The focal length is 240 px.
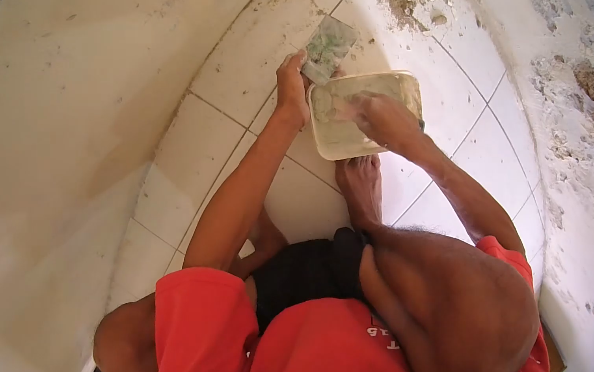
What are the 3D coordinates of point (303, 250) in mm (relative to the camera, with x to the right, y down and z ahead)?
(14, 127, 472)

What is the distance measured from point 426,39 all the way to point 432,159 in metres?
0.297

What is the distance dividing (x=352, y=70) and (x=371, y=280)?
1.212 ft

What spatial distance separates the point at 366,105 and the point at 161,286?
359 mm

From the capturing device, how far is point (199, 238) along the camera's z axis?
0.276 metres

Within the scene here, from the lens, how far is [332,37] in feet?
1.048

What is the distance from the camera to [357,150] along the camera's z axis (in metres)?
0.425

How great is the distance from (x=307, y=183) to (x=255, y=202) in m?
0.228

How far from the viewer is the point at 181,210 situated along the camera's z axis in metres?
0.556

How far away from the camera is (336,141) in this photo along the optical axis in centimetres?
47.1

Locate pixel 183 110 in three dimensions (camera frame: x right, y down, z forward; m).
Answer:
(-0.239, -0.160, 0.458)

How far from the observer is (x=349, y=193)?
1.575 feet

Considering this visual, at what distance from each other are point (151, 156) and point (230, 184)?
33.2 centimetres

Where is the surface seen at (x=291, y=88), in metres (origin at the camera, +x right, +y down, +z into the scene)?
(-0.007, -0.141, 0.332)

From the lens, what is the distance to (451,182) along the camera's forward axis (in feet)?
0.919

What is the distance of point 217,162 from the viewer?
0.508 metres

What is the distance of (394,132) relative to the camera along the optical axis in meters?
0.311

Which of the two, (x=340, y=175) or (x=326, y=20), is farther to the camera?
(x=340, y=175)

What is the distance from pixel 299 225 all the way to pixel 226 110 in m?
0.302
